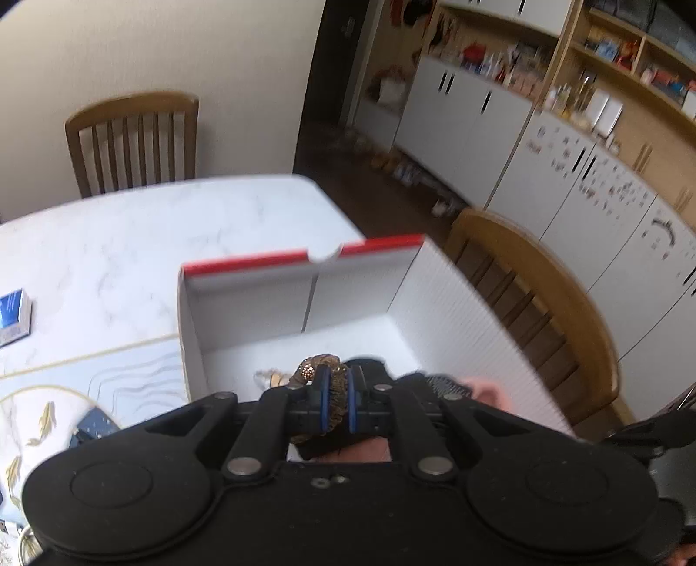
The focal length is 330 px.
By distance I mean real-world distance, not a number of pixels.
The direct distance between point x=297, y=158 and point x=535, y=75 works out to 181 centimeters.
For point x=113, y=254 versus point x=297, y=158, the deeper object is point x=297, y=158.
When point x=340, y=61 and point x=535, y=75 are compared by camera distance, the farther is point x=340, y=61.
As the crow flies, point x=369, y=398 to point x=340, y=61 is 309 centimeters.
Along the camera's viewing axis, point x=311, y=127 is 269 centimeters out.
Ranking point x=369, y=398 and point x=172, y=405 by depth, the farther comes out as point x=172, y=405.
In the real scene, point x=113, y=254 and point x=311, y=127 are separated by 280 centimeters, point to point.
